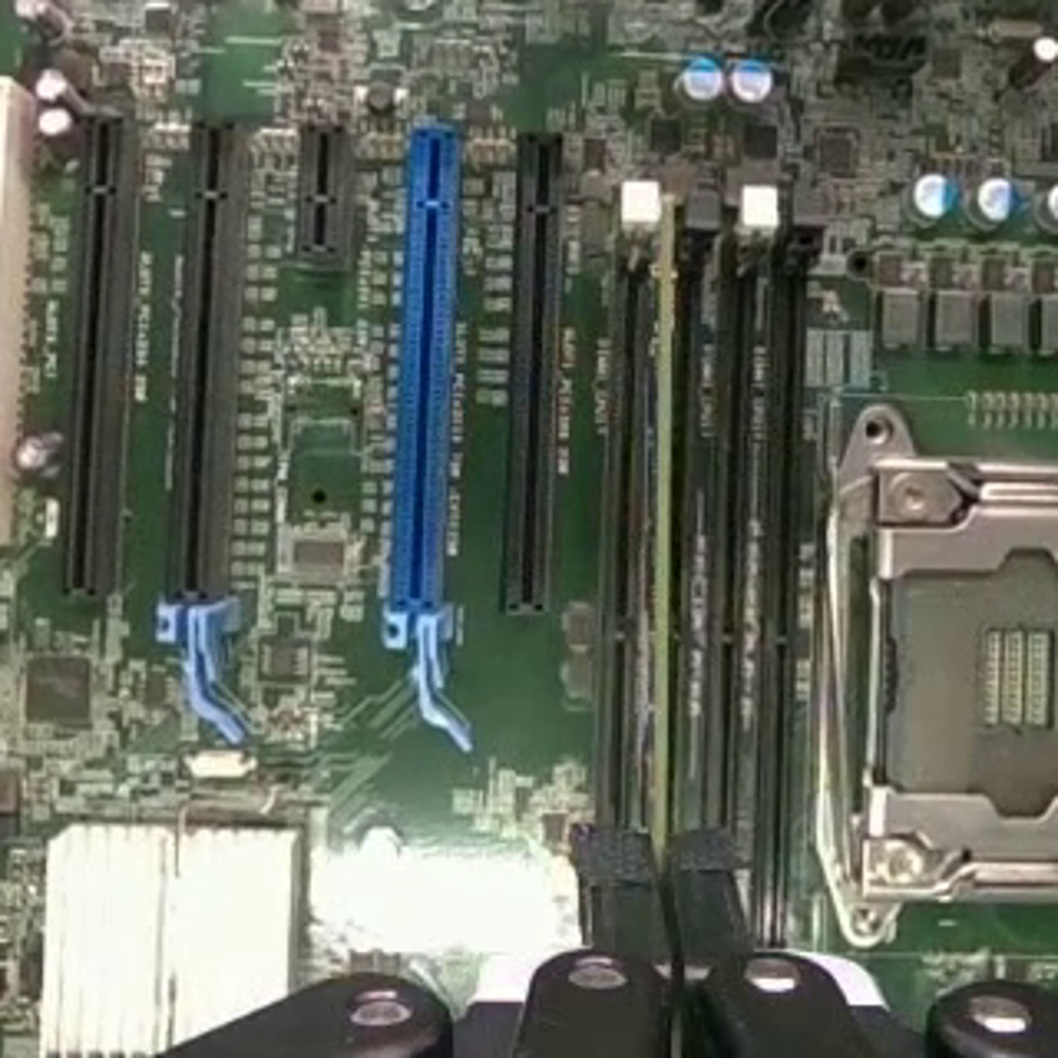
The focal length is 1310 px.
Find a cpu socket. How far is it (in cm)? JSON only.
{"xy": [1016, 699], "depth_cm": 25.2}
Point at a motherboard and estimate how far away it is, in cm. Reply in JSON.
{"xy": [444, 405], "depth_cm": 24.9}
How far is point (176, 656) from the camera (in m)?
0.25
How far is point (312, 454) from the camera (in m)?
0.25
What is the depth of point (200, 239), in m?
0.25
